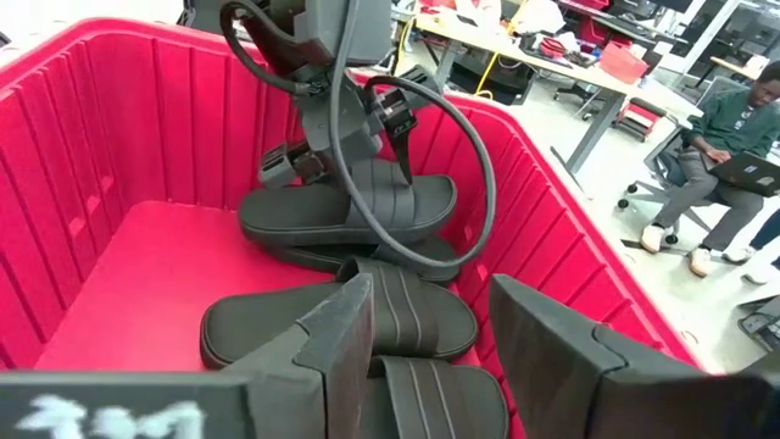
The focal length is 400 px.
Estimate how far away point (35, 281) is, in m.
0.29
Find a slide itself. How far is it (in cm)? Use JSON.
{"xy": [427, 328], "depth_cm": 37.1}
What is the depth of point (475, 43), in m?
2.04
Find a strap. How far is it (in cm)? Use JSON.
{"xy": [429, 406], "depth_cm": 30.4}
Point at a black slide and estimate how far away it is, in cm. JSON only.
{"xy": [321, 257], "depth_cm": 43.5}
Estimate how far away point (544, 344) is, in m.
0.07
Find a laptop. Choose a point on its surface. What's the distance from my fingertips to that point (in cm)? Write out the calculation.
Where the fingertips would meet: pixel (430, 289), depth ~ 10.9 cm
Laptop: pixel (751, 172), depth ~ 209.0 cm
Forward = object depth - fingertip depth = 209.0 - 10.9 = 198.1 cm
Right of the fingertips ~ 190.9 cm
Down from the fingertips ~ -28.3 cm
Straight-line distance = sqrt(forward**2 + right**2 + down**2) = sqrt(198.1**2 + 190.9**2 + (-28.3)**2) = 276.6 cm
